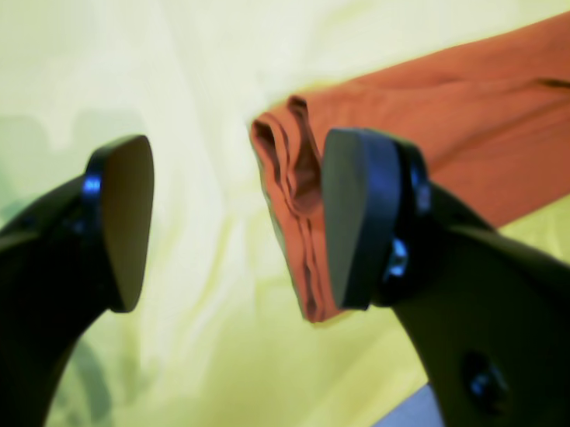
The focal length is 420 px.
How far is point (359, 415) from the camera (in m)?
0.297
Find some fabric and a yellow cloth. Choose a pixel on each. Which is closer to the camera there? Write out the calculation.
Fabric: at (538, 107), depth ≈ 39.2 cm
Yellow cloth: at (51, 26), depth ≈ 21.7 cm
Comparison: 21.7 < 39.2
Closer: yellow cloth
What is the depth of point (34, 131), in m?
0.209
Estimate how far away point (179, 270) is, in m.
0.237
